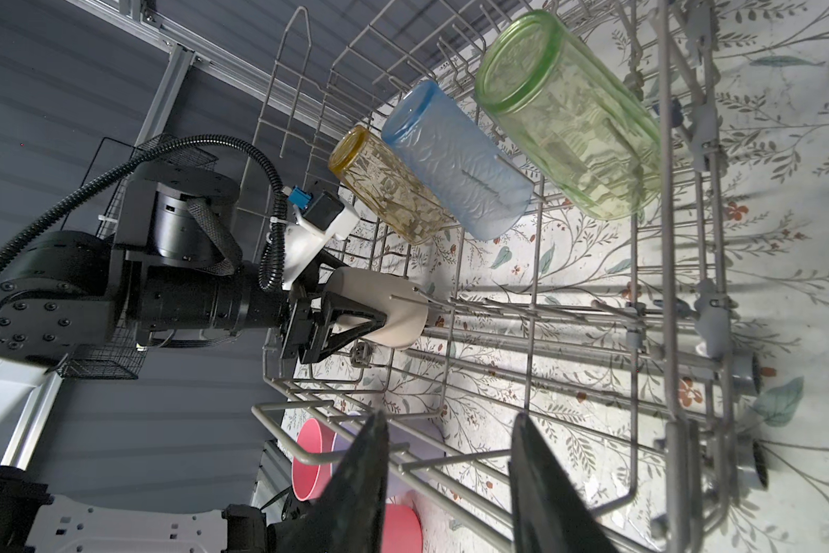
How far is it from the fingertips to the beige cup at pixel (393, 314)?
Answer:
roughly 292 millimeters
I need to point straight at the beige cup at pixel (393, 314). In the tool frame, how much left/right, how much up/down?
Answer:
left by 65 millimeters, down by 155 millimeters
